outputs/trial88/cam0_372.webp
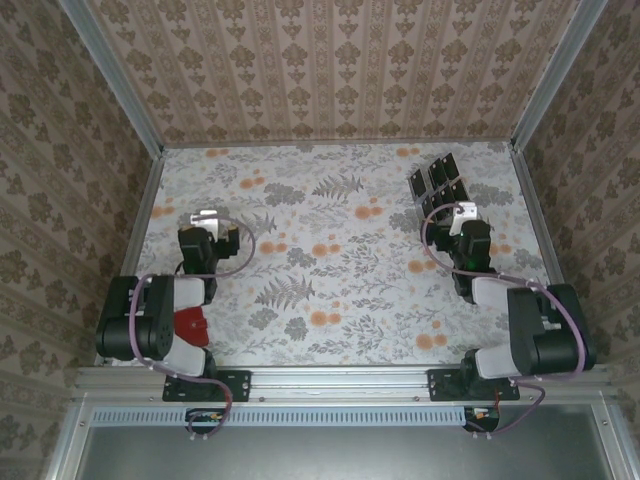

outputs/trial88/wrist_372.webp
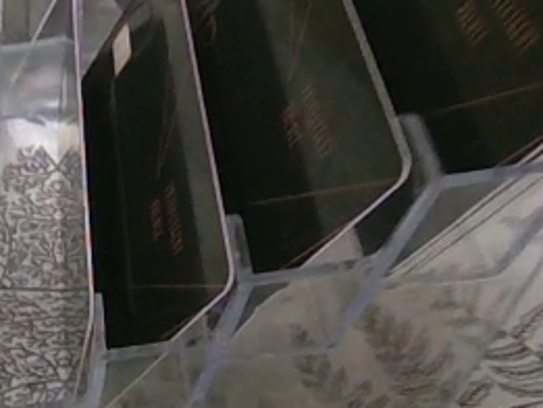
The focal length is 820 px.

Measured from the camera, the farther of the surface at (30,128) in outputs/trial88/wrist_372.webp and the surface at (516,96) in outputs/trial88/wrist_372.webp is the surface at (30,128) in outputs/trial88/wrist_372.webp.
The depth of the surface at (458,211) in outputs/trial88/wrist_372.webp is one hundred twenty millimetres.
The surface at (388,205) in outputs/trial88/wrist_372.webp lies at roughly one hundred twenty millimetres from the camera.
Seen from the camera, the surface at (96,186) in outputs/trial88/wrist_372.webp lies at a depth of one hundred eighty-one millimetres.
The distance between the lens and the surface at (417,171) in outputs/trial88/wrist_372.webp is one hundred fifteen millimetres.
